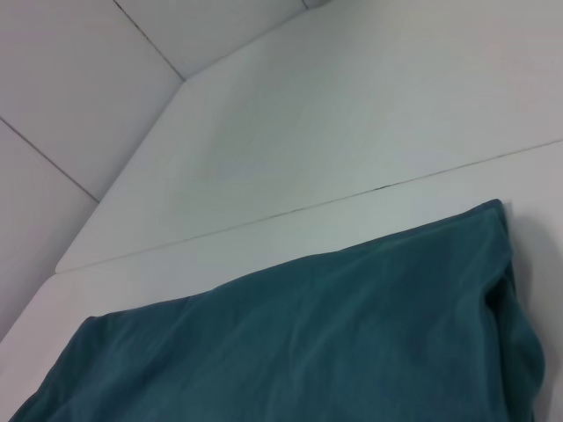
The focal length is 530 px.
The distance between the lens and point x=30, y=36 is 1.062 metres.
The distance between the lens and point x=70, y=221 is 1.088 metres.
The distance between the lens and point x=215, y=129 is 0.976 metres.
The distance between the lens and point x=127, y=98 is 1.220 metres.
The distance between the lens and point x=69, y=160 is 1.097 metres.
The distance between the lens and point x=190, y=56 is 1.306 metres.
